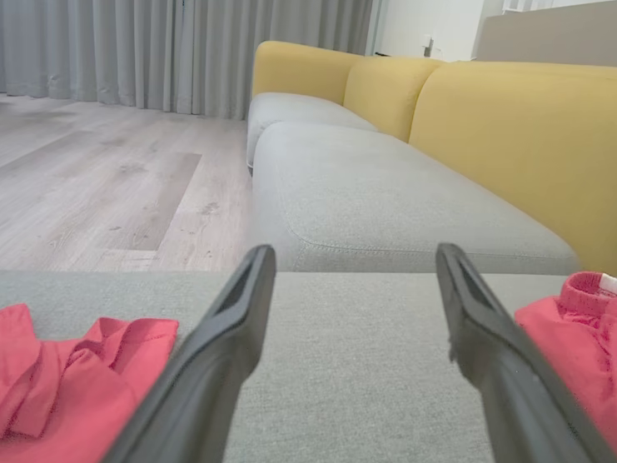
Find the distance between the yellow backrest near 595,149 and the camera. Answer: roughly 0.7 m
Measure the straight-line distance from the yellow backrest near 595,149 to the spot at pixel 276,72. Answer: roughly 2.3 m
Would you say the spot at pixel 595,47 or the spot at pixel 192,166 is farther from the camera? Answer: the spot at pixel 192,166
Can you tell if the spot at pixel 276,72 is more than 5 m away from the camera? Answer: no
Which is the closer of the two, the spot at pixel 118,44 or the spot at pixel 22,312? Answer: the spot at pixel 22,312
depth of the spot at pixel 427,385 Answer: roughly 0.3 m
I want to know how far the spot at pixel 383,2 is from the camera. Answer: roughly 3.0 m
